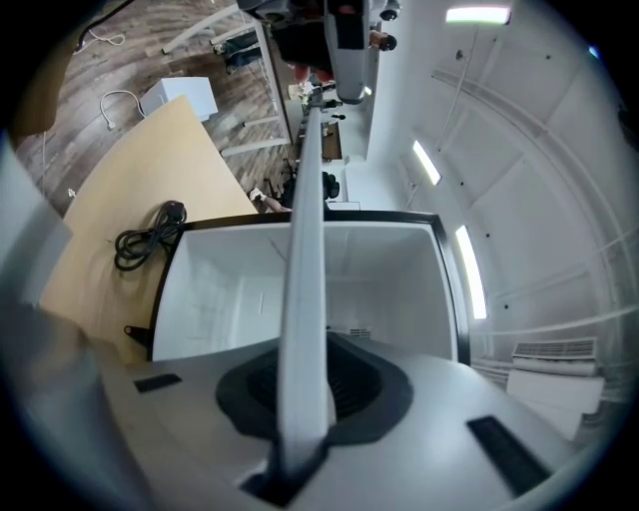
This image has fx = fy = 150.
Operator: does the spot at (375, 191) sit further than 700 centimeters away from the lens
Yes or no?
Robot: no
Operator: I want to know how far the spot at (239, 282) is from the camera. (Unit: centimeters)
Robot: 37.8 centimeters
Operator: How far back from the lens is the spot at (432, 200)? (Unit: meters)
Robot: 2.586 meters
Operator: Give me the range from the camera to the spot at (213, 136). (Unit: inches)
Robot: 39.0 inches
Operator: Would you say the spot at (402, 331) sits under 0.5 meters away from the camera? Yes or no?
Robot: yes
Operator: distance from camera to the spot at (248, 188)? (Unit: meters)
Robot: 1.702 meters
